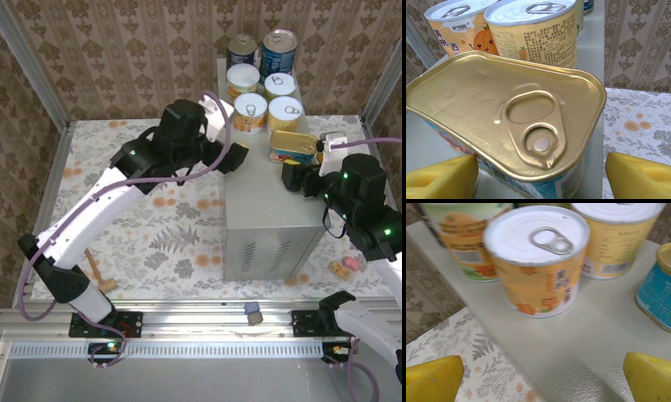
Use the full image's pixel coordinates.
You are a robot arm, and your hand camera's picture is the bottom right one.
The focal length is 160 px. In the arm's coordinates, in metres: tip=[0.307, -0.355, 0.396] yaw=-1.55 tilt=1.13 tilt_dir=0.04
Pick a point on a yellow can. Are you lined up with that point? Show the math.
Yellow can: pixel (536, 265)
Spot straight below the gripper: (545, 374)
Error right in the image ≈ -0.001 m
Error up in the image ≈ 0.046 m
Image right, in the arm's axes = (cos(yaw), sin(yaw)) = (cos(-1.55), sin(-1.55)) = (0.021, -1.000)
Image up, in the arm's axes = (-sin(yaw), cos(yaw)) = (1.000, 0.021)
Move = error right × image right + error up × image up = -0.001 × (0.021, -1.000) + 0.046 × (1.000, 0.021) = (0.046, 0.002) m
Goal = tip + move = (0.307, -0.355) + (0.046, 0.002) = (0.353, -0.353) m
Length of the move = √(0.046² + 0.002²) = 0.046 m
Lined up (within 0.02 m)? 0.046 ≥ 0.02, so no
